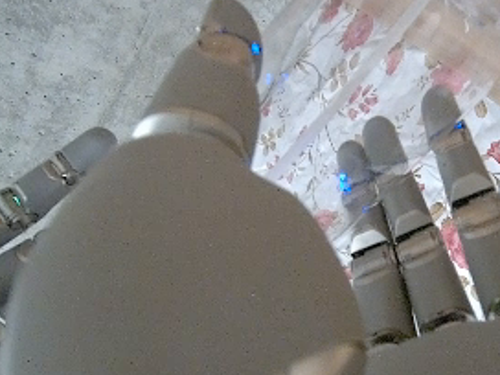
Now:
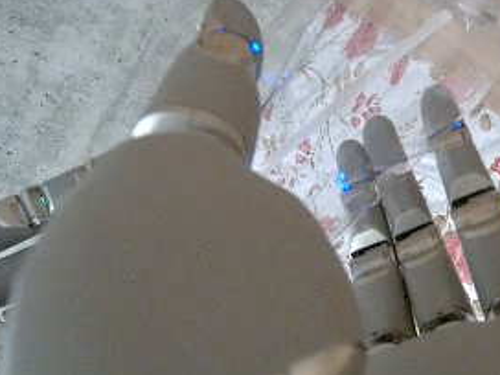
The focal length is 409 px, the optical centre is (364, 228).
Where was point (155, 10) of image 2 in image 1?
[149, 7]
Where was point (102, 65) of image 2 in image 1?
[98, 64]
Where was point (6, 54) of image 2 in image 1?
[4, 56]
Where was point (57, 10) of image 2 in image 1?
[52, 10]
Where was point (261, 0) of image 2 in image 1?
out of view
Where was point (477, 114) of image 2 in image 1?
[471, 101]
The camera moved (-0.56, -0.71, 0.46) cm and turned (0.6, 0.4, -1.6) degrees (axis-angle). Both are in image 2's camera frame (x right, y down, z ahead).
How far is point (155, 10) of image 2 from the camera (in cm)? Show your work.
Match in image 1: (149, 7)
Lens distortion: small, but non-square pixels can throw off triangulation
Estimated depth ≈ 65.0 cm
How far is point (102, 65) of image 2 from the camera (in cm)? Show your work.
Match in image 1: (98, 64)
Lens distortion: small, but non-square pixels can throw off triangulation
Estimated depth ≈ 65.3 cm
